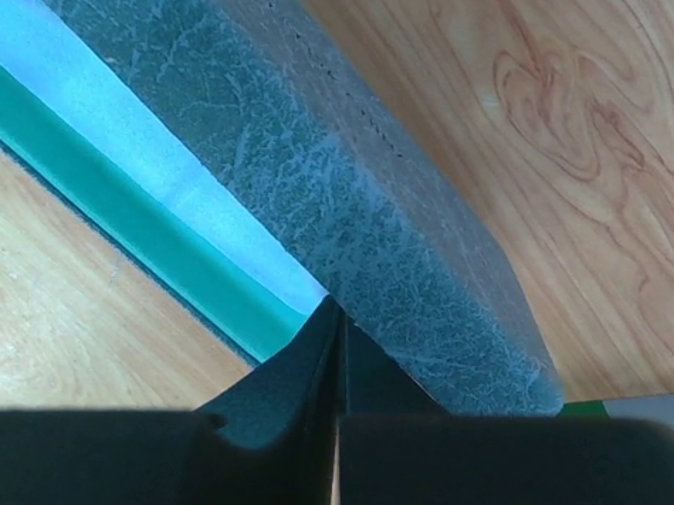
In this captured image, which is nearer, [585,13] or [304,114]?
[304,114]

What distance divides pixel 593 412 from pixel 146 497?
20.5 centimetres

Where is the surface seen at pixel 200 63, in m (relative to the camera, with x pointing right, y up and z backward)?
(-0.018, 0.025, -0.082)

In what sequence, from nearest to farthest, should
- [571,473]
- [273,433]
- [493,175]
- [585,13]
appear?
[571,473]
[273,433]
[585,13]
[493,175]

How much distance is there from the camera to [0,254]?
7.77 inches

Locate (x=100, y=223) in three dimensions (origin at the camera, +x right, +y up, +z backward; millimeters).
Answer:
(-65, 8, -171)

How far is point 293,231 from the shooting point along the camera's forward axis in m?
0.092

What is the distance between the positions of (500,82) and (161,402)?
15.8cm

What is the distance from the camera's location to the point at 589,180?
172 millimetres

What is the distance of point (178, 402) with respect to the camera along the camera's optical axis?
0.729 ft

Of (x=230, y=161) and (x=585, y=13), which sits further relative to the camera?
(x=585, y=13)

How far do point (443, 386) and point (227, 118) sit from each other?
0.056 m

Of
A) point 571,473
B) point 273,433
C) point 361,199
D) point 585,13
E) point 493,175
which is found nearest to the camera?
point 571,473

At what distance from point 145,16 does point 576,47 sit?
118 mm

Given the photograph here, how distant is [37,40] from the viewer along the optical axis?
0.520 feet

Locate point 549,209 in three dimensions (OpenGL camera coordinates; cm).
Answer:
(6.3, 1.3, -17.7)

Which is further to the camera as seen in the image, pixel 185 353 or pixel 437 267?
pixel 185 353

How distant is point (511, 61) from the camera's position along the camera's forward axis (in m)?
0.158

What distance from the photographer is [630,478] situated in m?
0.031

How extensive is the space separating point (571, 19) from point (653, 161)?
0.048m

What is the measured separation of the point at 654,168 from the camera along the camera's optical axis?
0.169m

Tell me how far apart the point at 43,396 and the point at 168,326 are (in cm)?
5.9

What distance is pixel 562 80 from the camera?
0.523 ft
